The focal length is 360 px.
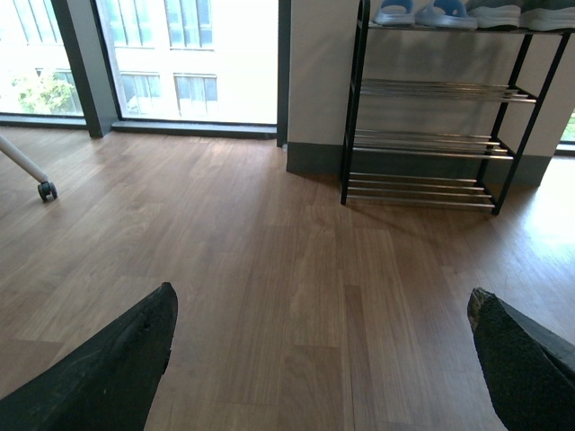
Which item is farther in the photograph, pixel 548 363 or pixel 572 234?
pixel 572 234

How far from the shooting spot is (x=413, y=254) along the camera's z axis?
932 mm

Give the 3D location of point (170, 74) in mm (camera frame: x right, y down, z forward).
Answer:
(-563, -706, 1720)

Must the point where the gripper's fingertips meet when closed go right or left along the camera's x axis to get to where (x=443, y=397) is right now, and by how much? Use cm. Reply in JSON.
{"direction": "right", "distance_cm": 25.4}

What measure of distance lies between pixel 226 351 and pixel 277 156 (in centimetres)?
96.3

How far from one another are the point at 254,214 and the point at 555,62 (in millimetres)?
897

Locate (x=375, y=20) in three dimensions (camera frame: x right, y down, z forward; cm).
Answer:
(23.3, -52.5, 93.3)

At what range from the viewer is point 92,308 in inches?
29.49

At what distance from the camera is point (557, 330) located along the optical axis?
28.38 inches

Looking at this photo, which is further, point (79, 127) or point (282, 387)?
point (79, 127)

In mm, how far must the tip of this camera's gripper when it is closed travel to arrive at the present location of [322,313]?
677

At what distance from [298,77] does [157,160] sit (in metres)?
0.65

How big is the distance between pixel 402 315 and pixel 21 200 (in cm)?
117.5

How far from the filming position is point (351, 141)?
110.8 cm

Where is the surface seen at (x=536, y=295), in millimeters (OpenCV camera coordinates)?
(566, 171, 805)

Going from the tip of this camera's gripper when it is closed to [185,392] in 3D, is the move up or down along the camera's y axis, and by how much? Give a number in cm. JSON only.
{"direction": "down", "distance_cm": 27.0}

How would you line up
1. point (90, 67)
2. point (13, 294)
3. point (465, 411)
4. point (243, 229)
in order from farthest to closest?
point (90, 67)
point (243, 229)
point (13, 294)
point (465, 411)

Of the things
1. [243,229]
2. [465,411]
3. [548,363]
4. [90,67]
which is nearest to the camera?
[548,363]

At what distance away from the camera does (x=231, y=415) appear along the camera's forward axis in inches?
22.49

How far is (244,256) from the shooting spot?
0.91 m

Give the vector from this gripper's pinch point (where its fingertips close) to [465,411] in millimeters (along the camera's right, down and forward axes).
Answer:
(283, 291, 478)

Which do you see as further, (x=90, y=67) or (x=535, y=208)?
(x=90, y=67)

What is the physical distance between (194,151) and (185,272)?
79.7 cm

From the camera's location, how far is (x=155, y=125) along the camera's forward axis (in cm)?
174.5

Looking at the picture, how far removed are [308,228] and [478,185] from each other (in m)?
0.73

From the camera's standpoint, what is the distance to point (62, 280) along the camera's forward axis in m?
0.82

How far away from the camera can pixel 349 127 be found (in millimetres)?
1093
